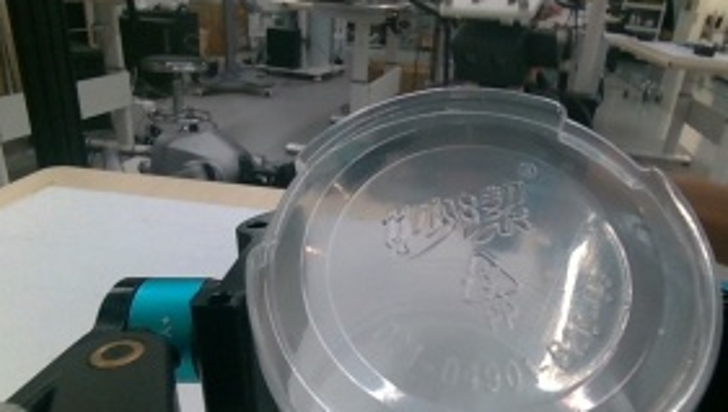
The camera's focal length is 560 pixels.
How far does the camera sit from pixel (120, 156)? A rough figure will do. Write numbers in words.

two hundred forty-nine centimetres

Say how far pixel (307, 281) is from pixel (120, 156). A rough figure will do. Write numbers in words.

two hundred sixty-two centimetres

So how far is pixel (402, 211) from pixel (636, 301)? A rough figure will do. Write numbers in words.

four centimetres

